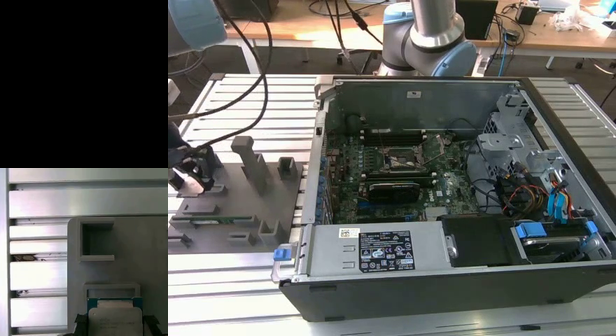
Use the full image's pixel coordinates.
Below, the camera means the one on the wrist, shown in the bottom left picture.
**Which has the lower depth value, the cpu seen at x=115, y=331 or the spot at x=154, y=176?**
the cpu seen at x=115, y=331

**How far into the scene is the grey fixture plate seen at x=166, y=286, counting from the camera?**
196 millimeters

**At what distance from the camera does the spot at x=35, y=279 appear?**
215 millimeters

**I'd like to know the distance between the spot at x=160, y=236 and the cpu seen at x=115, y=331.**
113 millimeters

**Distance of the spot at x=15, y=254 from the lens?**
219 millimeters

